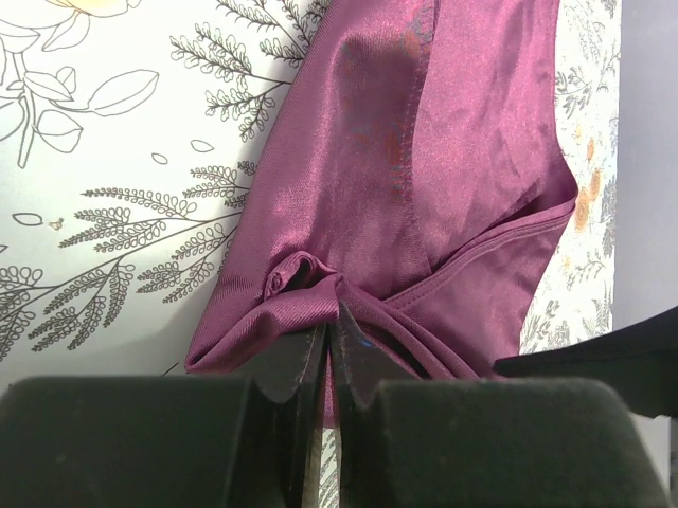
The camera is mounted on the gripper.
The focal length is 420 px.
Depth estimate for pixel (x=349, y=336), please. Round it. 4 inches
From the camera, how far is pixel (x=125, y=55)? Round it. 4 inches
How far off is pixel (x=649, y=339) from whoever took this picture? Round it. 6 inches
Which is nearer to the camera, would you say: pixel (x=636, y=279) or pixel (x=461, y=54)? pixel (x=461, y=54)
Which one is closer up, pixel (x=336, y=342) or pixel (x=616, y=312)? pixel (x=336, y=342)
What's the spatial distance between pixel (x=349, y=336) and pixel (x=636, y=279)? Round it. 21 inches
